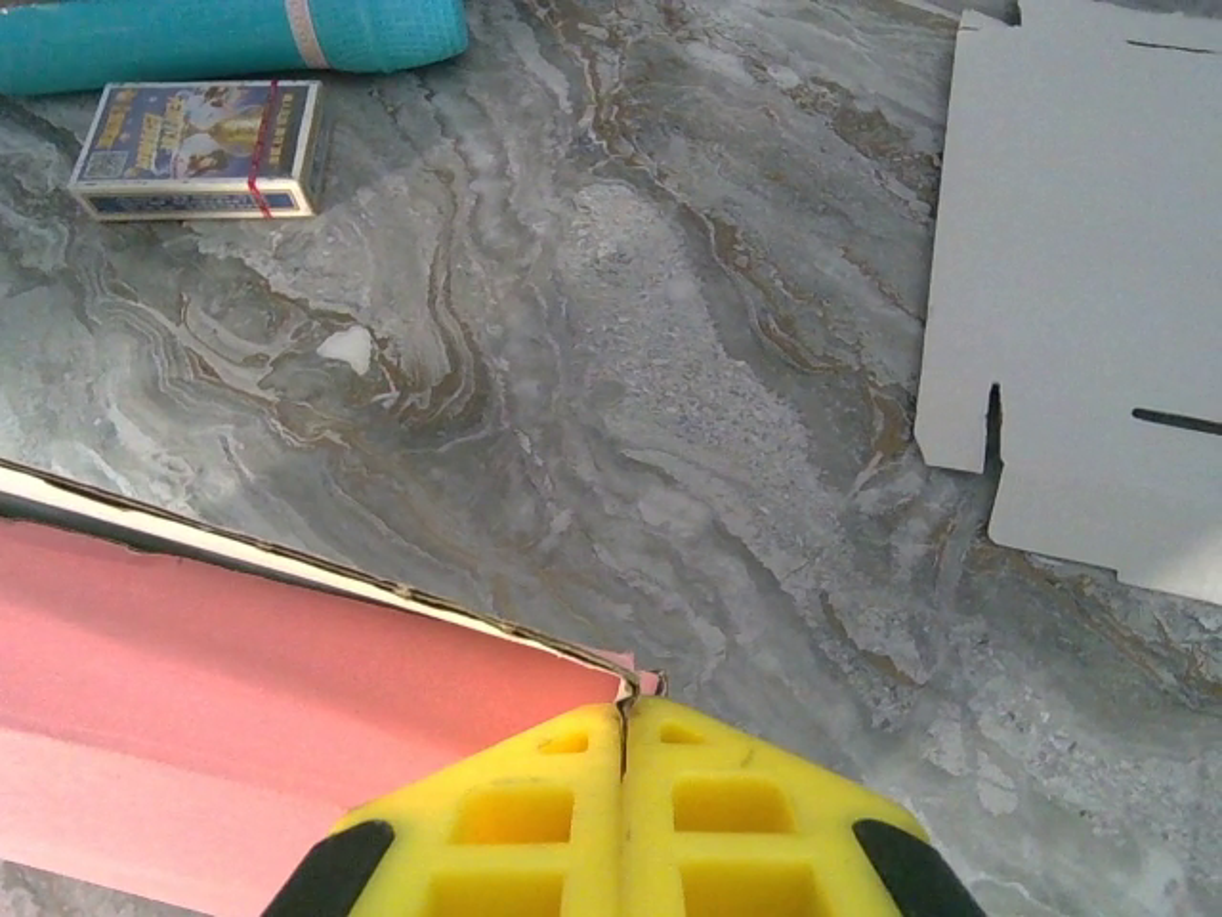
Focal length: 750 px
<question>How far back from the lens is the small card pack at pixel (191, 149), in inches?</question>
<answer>I'd say 11 inches.</answer>
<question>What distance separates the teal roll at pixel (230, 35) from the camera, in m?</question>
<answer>0.31 meters, roughly.</answer>
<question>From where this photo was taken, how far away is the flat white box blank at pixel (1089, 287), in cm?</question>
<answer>Close to 28 centimeters.</answer>
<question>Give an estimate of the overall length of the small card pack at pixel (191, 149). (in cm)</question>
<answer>I'd say 9 centimeters.</answer>
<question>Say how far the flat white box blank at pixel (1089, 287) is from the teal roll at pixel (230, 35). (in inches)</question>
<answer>Close to 14 inches.</answer>
